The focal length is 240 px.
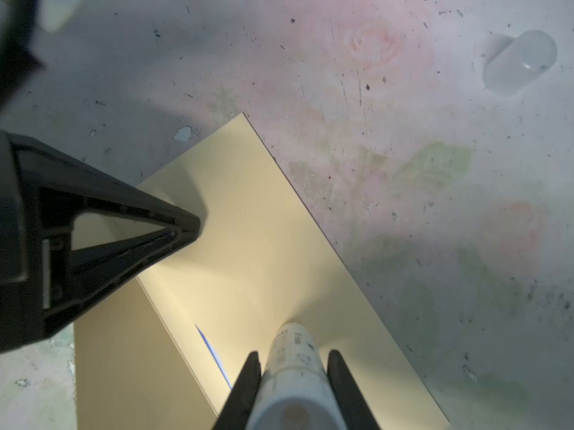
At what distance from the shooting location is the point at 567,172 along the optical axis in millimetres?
158

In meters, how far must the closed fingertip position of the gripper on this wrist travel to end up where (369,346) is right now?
0.075

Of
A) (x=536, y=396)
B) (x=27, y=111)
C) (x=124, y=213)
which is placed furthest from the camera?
(x=27, y=111)

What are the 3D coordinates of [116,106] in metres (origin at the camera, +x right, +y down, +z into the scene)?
(-0.115, -0.068, 0.168)

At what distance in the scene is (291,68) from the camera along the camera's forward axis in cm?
17.0

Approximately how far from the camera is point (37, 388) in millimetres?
144

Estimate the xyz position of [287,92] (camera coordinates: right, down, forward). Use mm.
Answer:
(1, -77, 168)

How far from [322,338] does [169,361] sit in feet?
0.306

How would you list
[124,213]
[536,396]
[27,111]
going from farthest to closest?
[27,111] > [536,396] > [124,213]

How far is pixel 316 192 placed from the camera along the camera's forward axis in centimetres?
15.8

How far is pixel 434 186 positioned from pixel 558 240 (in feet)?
0.277

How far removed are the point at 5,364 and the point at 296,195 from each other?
202mm

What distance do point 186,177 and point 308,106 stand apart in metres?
0.092

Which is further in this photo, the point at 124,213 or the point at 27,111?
the point at 27,111

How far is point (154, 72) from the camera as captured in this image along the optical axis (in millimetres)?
171

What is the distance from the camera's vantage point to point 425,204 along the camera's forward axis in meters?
0.156

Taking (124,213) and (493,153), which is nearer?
(124,213)

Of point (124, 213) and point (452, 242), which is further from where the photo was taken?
point (452, 242)

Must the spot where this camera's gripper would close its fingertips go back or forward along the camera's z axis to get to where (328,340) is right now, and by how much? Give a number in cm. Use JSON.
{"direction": "forward", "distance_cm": 5.3}

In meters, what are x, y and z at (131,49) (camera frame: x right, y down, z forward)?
(-0.107, -0.106, 0.174)

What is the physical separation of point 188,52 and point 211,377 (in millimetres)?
199

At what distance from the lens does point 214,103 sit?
0.549 ft

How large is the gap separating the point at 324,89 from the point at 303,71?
0.75 inches

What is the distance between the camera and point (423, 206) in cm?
15.6

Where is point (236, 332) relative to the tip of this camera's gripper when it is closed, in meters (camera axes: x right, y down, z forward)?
(-0.031, 0.013, 0.054)

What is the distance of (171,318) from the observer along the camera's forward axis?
14.8cm

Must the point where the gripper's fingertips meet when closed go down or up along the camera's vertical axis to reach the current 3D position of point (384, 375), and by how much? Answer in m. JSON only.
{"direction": "down", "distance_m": 0.037}
